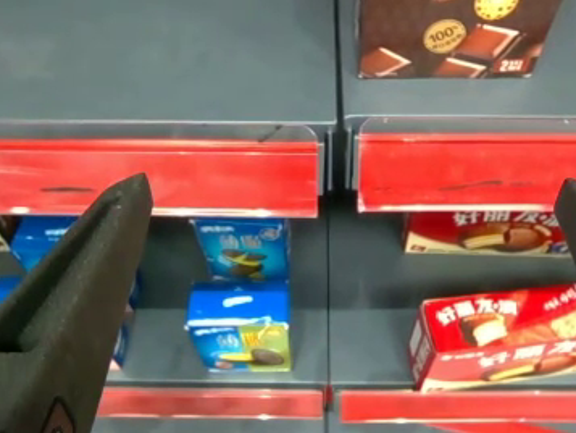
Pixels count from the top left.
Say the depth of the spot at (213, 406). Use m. The spot at (213, 406) sits about 0.608 m away.
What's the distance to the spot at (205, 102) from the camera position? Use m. Estimated at 0.269 m.
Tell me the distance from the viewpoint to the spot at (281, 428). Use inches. Looks like 29.5 in.
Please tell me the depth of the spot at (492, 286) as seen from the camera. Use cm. Its depth is about 64.5 cm.
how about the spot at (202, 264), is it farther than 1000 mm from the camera no
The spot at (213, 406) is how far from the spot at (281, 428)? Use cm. roughly 18.1 cm
